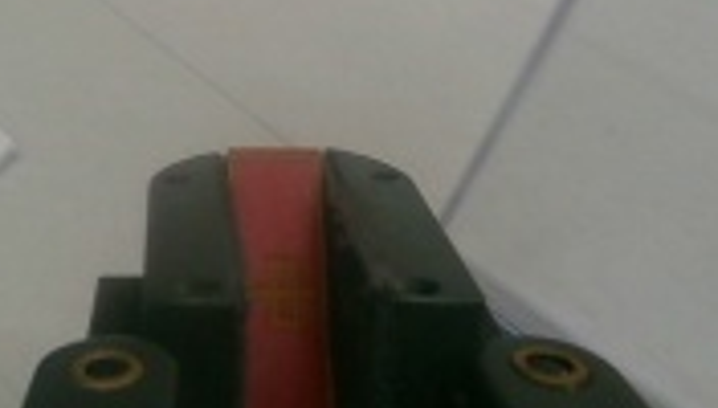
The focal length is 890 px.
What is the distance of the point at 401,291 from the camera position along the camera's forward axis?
0.08 m

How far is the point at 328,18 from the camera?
0.827 ft

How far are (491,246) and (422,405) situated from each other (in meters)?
0.14

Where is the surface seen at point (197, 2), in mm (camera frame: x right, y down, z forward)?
(-47, -59, 252)

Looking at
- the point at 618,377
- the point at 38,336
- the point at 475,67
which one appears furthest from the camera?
the point at 475,67

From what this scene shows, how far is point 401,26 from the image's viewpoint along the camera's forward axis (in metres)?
0.25

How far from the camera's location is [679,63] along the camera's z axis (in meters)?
0.25

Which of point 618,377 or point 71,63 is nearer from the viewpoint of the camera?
point 618,377

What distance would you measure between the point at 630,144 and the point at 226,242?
168 mm

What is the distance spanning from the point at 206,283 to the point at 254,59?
0.17 metres

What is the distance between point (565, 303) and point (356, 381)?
0.14 meters

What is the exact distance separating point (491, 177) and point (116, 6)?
0.380 ft

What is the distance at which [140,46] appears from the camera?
241 millimetres

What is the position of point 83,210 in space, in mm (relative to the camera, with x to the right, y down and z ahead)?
(-68, 2, 212)

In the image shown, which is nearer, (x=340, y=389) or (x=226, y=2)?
(x=340, y=389)

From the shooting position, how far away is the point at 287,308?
0.10 meters

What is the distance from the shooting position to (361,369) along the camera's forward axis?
3.32 inches

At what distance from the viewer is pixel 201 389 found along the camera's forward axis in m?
0.08

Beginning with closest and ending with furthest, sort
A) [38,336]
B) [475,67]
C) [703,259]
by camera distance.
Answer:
[38,336], [703,259], [475,67]

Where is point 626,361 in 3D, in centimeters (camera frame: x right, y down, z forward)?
(5.6, 3.4, 20.6)

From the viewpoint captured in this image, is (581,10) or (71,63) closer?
(71,63)

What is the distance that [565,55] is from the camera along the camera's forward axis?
251mm

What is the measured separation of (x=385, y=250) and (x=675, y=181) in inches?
6.40
